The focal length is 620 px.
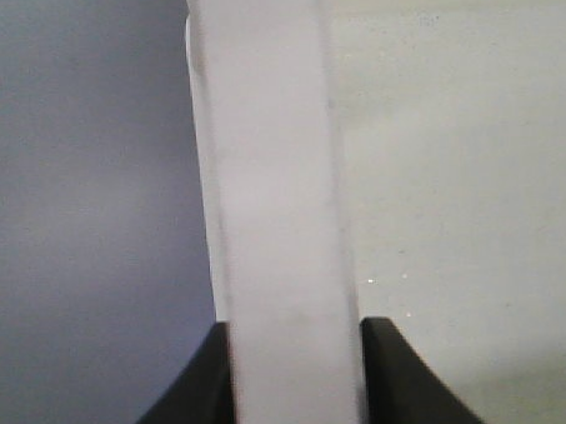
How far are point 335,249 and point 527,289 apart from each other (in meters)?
0.247

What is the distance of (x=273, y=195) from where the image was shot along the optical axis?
91mm

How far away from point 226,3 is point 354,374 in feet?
0.188

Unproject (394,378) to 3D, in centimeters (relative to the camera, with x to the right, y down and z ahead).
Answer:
(1.7, 2.5, 9.4)

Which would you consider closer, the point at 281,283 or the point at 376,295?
the point at 281,283

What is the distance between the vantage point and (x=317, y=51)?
0.295ft

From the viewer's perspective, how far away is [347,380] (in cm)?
9.0

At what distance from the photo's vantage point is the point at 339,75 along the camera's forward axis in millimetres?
325

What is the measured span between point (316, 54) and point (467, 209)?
0.231 m

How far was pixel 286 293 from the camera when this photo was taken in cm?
9.0

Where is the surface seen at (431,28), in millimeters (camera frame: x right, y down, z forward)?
(74, -92, 309)

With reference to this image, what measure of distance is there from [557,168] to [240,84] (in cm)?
26.7

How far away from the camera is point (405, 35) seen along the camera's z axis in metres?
0.310

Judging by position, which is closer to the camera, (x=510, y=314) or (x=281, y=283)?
(x=281, y=283)

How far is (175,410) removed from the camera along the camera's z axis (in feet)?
0.287

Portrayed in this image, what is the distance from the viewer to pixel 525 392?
0.975ft

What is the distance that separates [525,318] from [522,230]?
0.143ft

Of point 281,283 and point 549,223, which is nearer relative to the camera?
point 281,283

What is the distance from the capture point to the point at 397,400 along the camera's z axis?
8.9 cm

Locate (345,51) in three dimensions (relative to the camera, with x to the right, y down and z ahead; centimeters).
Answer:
(3.3, -8.4, 32.5)
